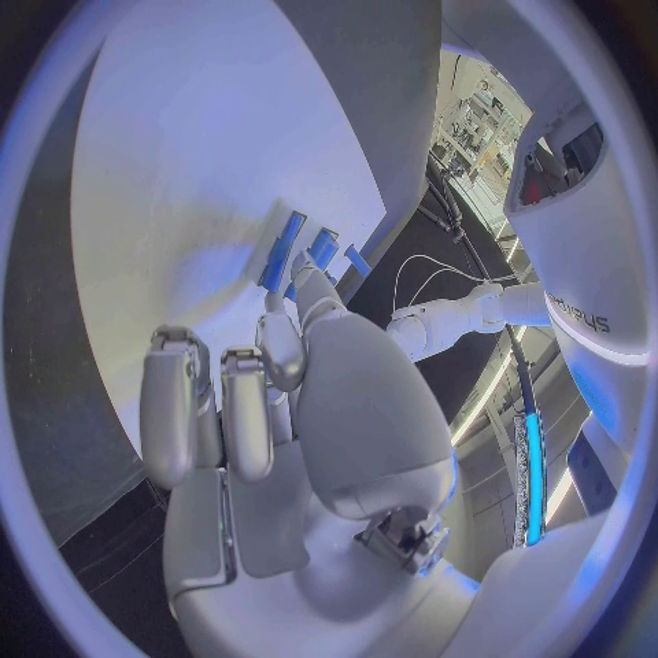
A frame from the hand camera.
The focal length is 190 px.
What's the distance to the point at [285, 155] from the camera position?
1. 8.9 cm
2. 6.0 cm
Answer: 1. 8.9 cm
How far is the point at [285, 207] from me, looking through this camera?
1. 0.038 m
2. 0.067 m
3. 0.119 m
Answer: 3. 0.119 m
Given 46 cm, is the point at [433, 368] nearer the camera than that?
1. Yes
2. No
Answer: 2. No
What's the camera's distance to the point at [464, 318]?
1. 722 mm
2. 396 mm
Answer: 2. 396 mm
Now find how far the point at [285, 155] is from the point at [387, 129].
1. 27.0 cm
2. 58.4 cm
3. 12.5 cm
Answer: 3. 12.5 cm
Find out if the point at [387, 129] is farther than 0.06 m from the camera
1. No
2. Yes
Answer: 2. Yes
